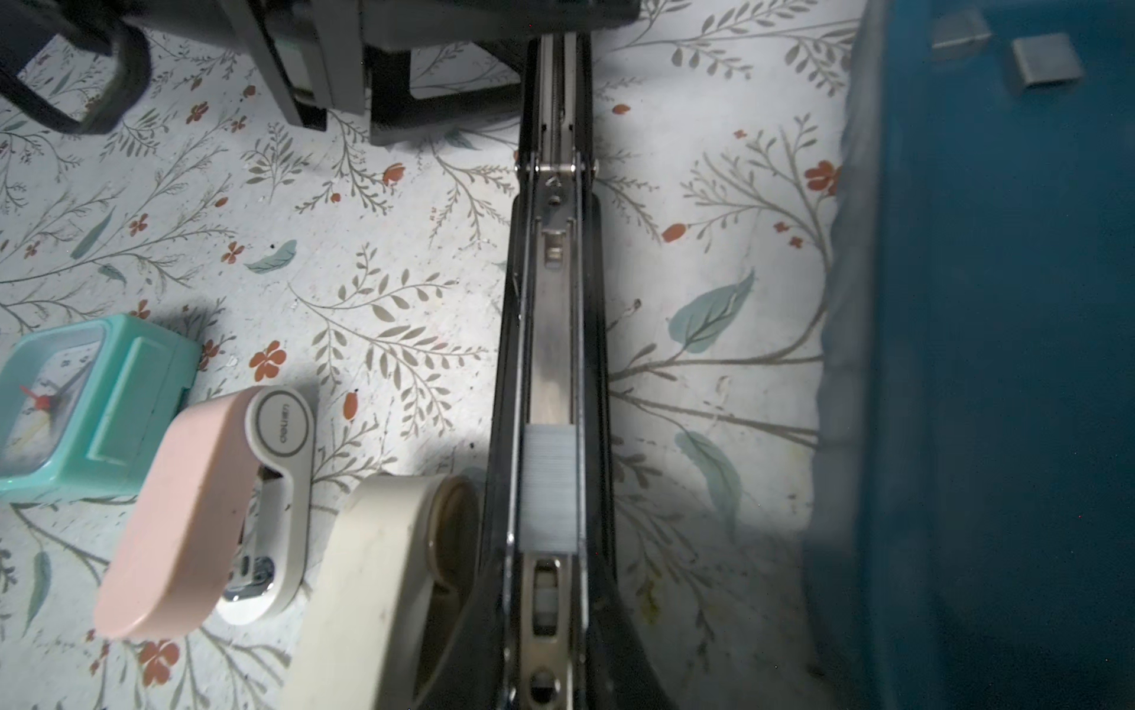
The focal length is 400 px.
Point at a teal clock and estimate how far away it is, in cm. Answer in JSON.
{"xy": [79, 399], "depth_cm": 14.0}
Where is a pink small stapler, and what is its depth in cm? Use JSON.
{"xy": [195, 510], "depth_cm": 10.5}
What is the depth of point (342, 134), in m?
0.204
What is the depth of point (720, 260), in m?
0.130
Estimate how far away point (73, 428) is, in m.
0.132
